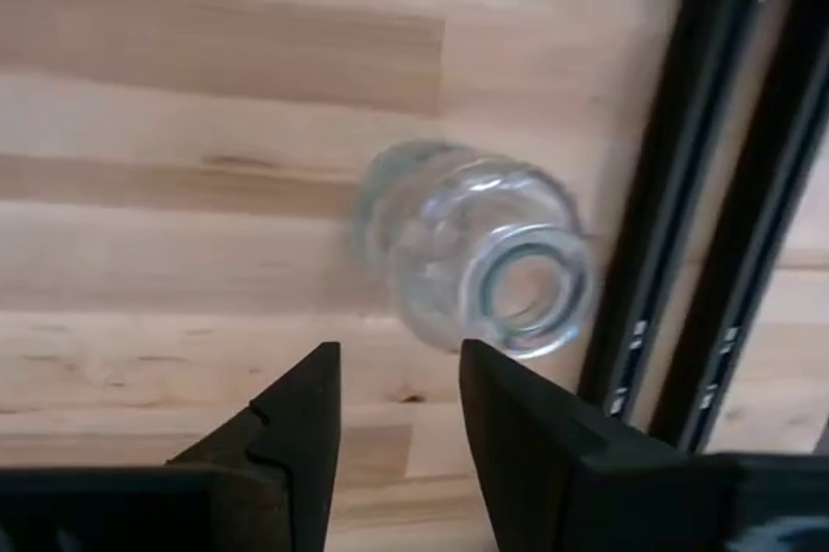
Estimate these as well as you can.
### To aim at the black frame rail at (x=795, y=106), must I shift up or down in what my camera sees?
up

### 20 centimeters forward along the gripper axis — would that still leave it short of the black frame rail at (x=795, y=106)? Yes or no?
no

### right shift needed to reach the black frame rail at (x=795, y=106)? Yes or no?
yes

